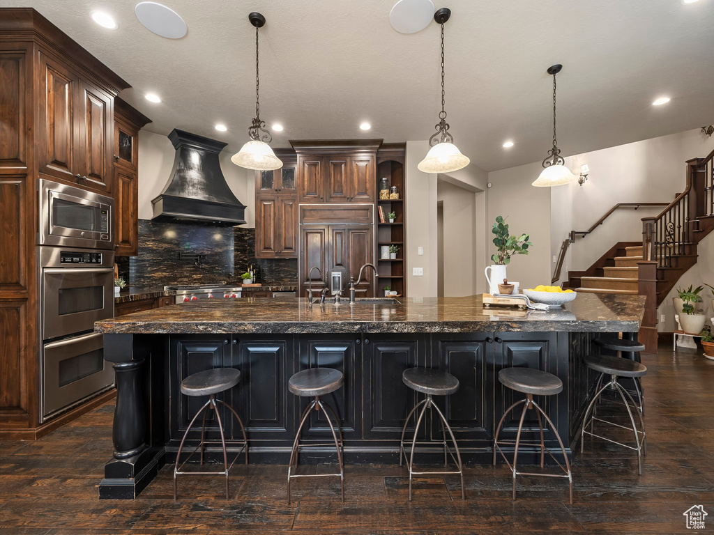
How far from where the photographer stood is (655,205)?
6.22 m

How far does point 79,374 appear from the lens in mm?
2510

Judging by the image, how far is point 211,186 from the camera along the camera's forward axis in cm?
436

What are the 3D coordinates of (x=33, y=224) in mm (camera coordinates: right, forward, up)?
(-2407, 2178, 319)

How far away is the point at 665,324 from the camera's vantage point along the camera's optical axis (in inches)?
187

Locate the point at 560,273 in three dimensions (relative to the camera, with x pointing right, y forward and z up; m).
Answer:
(4.14, 5.94, -0.12)

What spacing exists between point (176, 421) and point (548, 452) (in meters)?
2.36

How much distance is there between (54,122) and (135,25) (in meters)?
1.00

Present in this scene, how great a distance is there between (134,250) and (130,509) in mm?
3115

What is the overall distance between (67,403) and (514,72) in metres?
4.86

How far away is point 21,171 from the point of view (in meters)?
2.18

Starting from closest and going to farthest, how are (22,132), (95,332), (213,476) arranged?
(213,476)
(22,132)
(95,332)

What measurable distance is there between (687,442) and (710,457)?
0.17 metres

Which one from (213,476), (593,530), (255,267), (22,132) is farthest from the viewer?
(255,267)

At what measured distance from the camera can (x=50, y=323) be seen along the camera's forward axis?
224 centimetres

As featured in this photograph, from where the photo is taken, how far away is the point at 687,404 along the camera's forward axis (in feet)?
8.61

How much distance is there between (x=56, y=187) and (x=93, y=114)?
0.91 m

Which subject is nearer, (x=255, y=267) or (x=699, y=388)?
(x=699, y=388)

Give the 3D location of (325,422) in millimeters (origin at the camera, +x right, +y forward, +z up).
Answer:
(-205, 1892, -1001)

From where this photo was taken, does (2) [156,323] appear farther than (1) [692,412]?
No

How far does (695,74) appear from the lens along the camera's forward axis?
2.79 m

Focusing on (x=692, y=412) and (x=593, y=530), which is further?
(x=692, y=412)

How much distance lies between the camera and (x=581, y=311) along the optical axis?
1.85m
